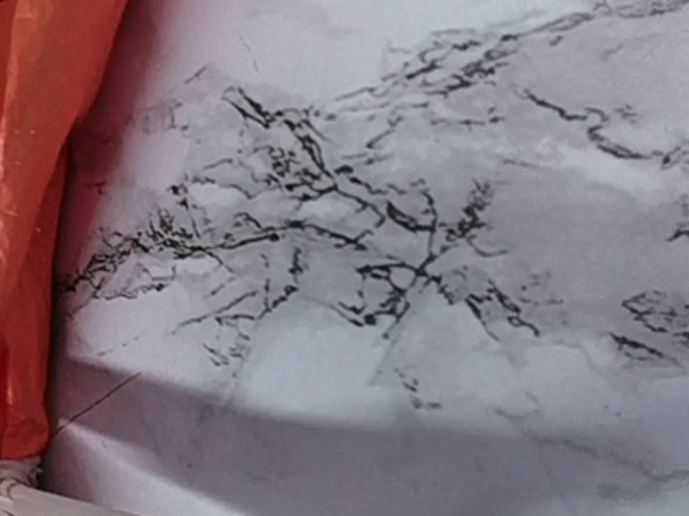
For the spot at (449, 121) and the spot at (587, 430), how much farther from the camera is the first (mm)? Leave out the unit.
22
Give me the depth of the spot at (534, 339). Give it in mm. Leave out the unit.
98
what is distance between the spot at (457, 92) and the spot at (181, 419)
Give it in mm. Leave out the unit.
103
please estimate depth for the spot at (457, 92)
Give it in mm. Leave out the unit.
112
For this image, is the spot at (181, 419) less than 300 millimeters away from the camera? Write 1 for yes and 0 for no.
1
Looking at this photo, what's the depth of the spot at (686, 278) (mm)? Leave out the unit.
85
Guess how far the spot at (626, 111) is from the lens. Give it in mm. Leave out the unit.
93
